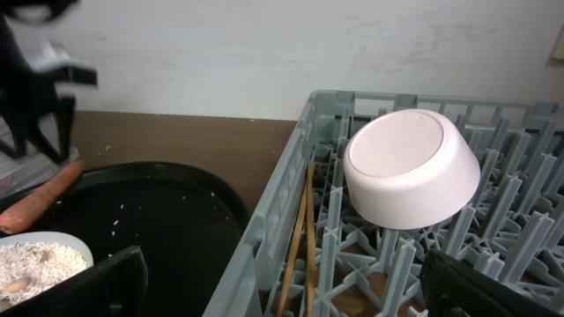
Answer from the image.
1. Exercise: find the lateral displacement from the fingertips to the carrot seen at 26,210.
Probably 305 millimetres left.
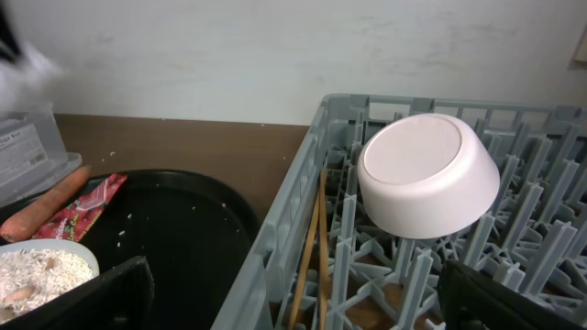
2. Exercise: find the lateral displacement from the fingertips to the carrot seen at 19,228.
Probably 305 millimetres left.
